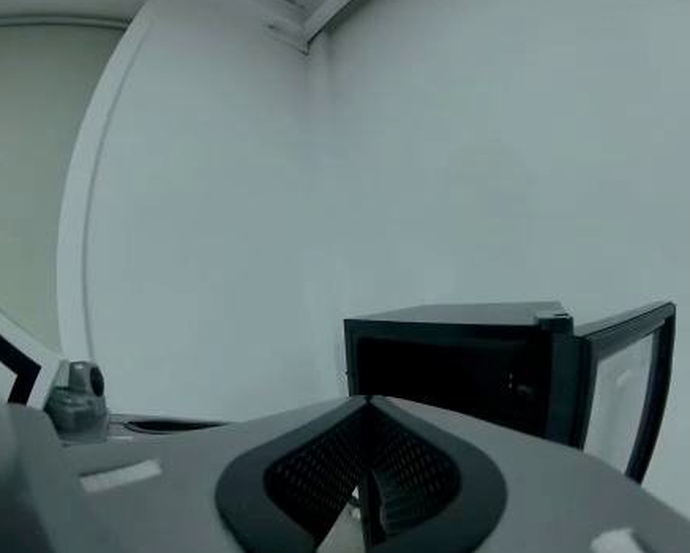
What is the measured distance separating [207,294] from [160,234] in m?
0.294

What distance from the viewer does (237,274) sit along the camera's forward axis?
3.157 ft

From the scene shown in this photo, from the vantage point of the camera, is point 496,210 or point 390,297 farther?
point 390,297

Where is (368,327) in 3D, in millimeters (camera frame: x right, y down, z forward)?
(42, 94, 426)

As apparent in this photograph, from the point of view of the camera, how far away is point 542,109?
46.6cm

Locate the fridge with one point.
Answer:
(477, 364)

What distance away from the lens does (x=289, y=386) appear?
40.59 inches

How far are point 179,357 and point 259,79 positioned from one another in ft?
4.588

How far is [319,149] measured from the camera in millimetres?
1164

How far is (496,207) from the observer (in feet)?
1.957

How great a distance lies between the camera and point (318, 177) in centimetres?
115.8

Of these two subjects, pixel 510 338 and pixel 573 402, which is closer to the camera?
pixel 573 402

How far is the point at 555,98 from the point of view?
1.418 feet

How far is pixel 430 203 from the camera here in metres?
0.755

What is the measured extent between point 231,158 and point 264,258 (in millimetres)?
476

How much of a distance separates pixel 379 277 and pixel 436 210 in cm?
32.6

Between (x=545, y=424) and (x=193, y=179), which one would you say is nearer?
(x=545, y=424)

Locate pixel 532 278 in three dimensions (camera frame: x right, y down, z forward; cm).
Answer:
(50.2, 0.2, 52.6)
